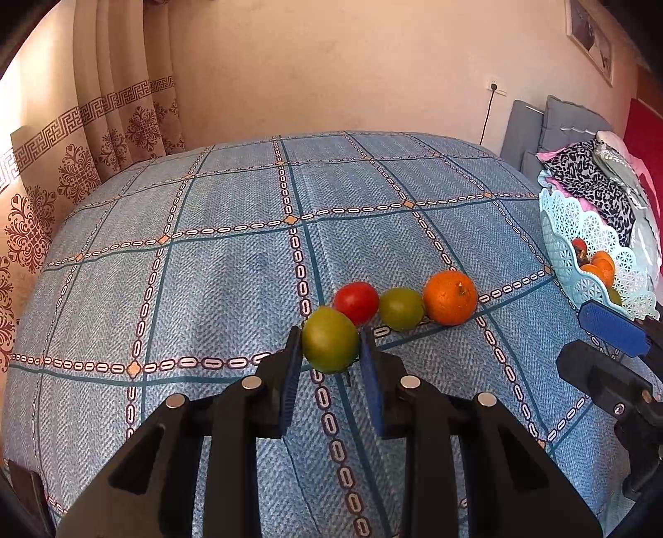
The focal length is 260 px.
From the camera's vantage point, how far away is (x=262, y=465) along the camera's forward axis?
0.338 ft

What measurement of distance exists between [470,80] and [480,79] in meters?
0.073

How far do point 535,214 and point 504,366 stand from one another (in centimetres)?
26.1

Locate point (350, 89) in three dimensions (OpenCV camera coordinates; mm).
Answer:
(93, -775, 878)

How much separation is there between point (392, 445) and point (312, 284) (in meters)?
0.123

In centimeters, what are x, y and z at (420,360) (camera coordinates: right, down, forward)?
(5.9, 5.7, 14.9)

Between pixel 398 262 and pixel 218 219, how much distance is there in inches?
6.85

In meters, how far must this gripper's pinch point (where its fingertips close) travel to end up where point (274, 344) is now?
0.042

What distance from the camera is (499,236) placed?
233 mm

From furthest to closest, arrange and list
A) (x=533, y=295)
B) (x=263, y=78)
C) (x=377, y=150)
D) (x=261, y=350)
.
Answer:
(x=263, y=78), (x=377, y=150), (x=533, y=295), (x=261, y=350)

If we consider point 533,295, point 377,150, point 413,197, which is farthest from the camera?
point 377,150

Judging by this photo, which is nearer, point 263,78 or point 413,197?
point 413,197

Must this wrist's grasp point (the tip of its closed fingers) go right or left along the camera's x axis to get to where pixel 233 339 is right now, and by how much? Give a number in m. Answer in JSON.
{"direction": "left", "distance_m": 0.061}

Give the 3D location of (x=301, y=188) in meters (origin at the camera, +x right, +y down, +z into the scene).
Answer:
(-0.030, -0.092, 0.272)

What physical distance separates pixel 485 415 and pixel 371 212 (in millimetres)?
219

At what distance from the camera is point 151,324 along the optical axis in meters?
0.150

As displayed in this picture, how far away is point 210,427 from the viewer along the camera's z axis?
6.6 cm

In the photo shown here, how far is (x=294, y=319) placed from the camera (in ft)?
0.550

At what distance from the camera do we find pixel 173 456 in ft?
0.145

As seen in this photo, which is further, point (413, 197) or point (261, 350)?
point (413, 197)

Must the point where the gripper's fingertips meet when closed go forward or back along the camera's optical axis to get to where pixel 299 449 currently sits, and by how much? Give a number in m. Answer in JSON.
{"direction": "back", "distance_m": 0.019}

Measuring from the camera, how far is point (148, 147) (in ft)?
1.763

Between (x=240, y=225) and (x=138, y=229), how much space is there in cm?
12.2

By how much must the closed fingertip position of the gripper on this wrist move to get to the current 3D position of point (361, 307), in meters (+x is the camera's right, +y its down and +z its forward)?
(0.020, -0.013, 0.021)

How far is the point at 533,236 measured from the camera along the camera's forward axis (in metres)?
0.235

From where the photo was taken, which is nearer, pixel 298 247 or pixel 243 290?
pixel 243 290

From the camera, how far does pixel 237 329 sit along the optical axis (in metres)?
0.158
